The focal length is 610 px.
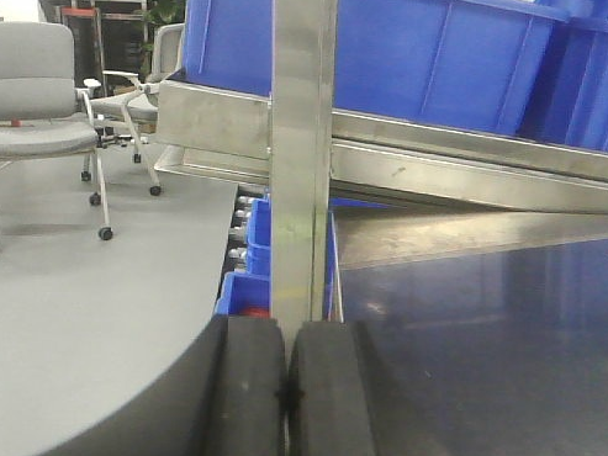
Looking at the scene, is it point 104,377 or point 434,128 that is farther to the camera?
point 104,377

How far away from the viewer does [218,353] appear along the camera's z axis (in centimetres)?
10.1

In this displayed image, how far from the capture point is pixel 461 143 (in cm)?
70.7

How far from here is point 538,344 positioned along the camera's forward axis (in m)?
0.421

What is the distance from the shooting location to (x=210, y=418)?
84mm

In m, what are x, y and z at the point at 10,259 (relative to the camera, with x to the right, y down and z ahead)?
(-1.026, 0.110, 2.111)

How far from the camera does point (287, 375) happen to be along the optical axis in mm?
101

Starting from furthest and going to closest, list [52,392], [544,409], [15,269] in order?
1. [15,269]
2. [52,392]
3. [544,409]

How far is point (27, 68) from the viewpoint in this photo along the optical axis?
235.9 cm

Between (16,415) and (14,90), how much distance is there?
1.433 m

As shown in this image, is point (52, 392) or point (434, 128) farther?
point (52, 392)

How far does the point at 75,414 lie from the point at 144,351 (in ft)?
0.917

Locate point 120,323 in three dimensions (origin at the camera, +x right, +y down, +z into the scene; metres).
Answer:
(-0.523, 0.272, 1.730)

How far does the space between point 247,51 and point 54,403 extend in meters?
1.012

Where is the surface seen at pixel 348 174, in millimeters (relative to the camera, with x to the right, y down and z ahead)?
(49, -59, 674)

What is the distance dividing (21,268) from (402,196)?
68.58 inches

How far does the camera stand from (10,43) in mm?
2327

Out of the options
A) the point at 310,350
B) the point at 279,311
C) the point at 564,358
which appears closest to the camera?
the point at 310,350

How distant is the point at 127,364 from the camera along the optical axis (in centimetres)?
154.9

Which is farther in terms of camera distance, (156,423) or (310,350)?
(310,350)

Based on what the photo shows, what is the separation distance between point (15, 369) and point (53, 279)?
520 mm

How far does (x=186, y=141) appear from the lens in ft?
2.260

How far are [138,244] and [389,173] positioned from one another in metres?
1.753
